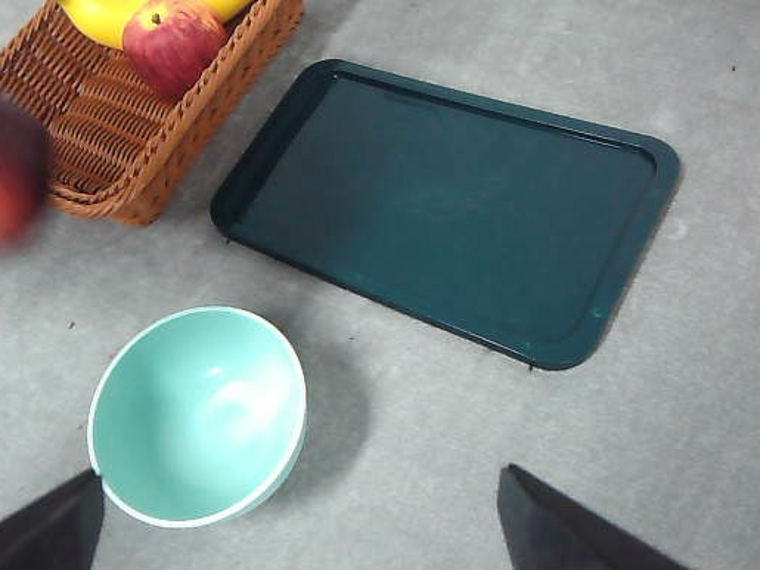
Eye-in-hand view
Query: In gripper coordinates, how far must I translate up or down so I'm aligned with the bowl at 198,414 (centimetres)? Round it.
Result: Down 12 centimetres.
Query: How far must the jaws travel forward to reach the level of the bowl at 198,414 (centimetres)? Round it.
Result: About 25 centimetres.
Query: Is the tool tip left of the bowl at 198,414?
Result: No.
